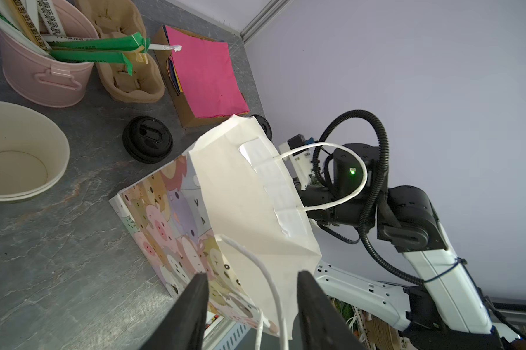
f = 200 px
Question: Which side should the gripper move toward to increase its distance from the bucket located at (16, 145)?
Answer: right

Question: which direction in depth does the bucket located at (16, 145) travel to get to the black lid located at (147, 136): farther from the camera or closer to it?
Answer: farther

Question: Taking the black lid as the reference point, is the bucket located at (16, 145) to the right or to the left in the picture?
Answer: left

